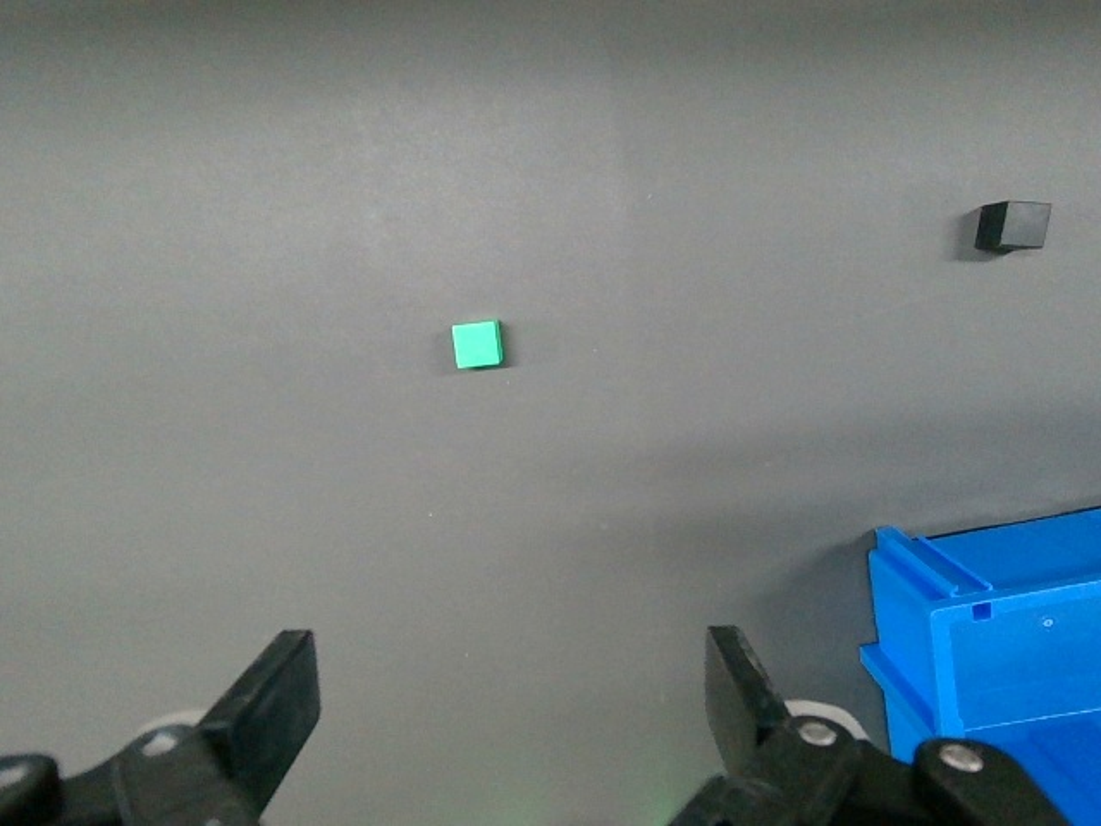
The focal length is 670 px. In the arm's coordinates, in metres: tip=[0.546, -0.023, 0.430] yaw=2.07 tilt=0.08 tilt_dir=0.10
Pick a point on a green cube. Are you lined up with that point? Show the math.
Green cube: at (479, 348)
Going straight down, the gripper lands at: (559, 412)
Offset right in the image ~ -0.064 m
Offset up in the image ~ 0.059 m
Image right, in the arm's axes = (cos(yaw), sin(yaw)) = (cos(2.07), sin(2.07)) = (-0.479, 0.878)
Image up, in the arm's axes = (-sin(yaw), cos(yaw)) = (-0.878, -0.479)
Move = offset right * image right + offset up * image up = -0.064 * (-0.479, 0.878) + 0.059 * (-0.878, -0.479) = (-0.021, -0.084) m
Goal = tip + move = (0.546, -0.023) + (-0.021, -0.084) = (0.525, -0.107) m
Distance to move = sqrt((-0.021)**2 + (-0.084)**2) = 0.087 m
Lined up (within 0.02 m)? 0.087 >= 0.02, so no
